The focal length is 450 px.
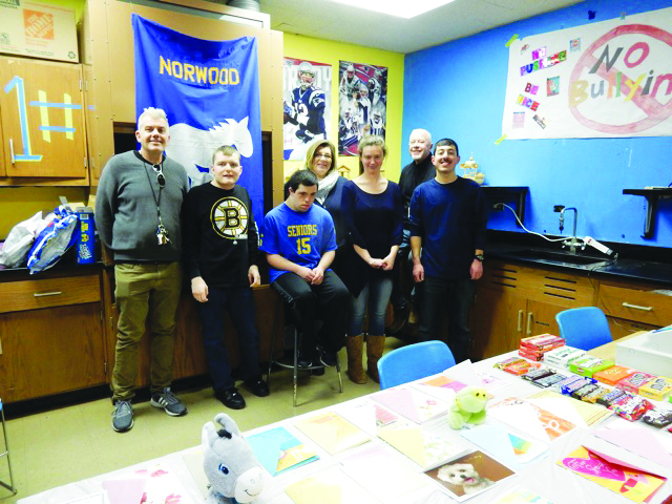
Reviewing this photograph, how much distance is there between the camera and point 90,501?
909 mm

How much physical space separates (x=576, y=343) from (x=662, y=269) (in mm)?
1178

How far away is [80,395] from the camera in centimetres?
268

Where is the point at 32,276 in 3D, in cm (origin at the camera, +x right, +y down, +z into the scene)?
(-166, 13, 244)

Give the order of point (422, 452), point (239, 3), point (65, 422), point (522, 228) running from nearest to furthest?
point (422, 452), point (65, 422), point (239, 3), point (522, 228)

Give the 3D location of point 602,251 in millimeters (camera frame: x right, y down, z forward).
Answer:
(1788, -4, 3014)

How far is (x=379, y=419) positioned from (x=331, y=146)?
85.6 inches

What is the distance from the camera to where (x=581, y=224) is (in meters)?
3.26

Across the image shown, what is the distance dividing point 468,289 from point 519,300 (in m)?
0.40

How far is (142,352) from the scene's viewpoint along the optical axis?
2.68 meters

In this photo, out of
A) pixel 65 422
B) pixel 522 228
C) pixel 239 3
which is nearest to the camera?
pixel 65 422

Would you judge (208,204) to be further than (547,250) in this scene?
No

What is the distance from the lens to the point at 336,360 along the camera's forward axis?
2807 millimetres

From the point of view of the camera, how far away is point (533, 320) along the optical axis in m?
2.96

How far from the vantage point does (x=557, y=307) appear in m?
2.83

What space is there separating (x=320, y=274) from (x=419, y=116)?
2479 millimetres

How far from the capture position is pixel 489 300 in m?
3.20

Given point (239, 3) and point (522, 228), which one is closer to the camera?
point (239, 3)

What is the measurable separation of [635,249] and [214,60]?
299cm

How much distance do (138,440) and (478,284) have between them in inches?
94.1

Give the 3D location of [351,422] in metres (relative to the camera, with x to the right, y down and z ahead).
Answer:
(0.04, 0.46, 1.21)

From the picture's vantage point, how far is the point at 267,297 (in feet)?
10.1

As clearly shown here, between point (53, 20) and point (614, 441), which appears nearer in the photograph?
point (614, 441)
